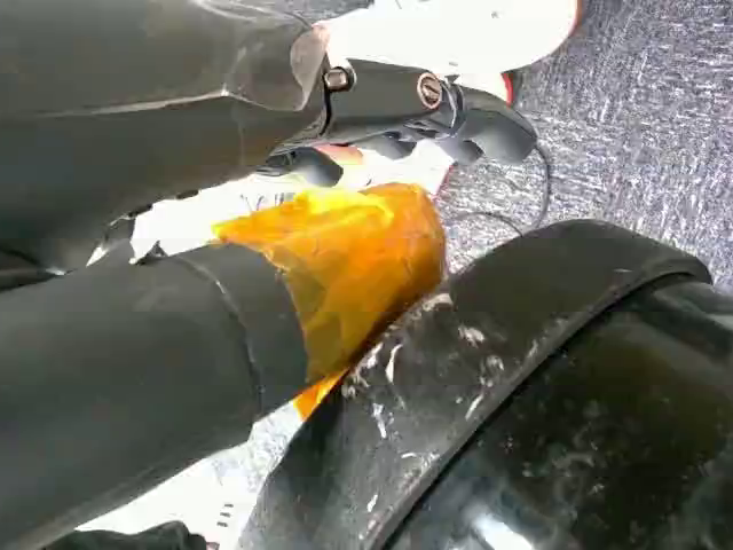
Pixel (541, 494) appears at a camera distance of forty-five millimetres.
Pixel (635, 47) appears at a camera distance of four hundred sixty-six millimetres.
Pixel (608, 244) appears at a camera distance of sixty-six millimetres.
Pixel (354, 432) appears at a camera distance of fifty-four millimetres.
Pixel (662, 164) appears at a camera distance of four hundred fifty-one millimetres.
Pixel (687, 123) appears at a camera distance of four hundred thirty-four millimetres.
